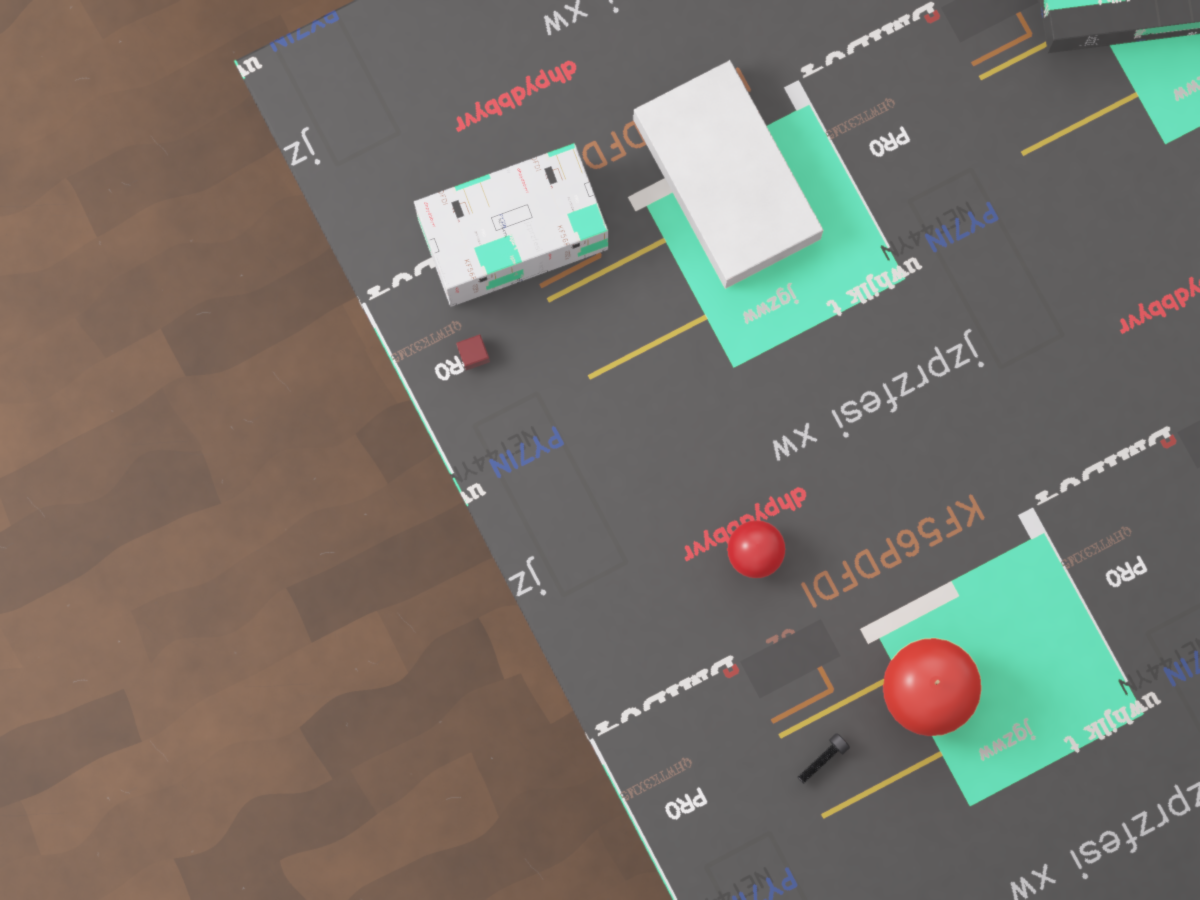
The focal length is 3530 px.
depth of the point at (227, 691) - 3.26 m.
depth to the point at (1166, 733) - 2.62 m.
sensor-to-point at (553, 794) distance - 3.24 m.
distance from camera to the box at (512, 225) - 2.61 m.
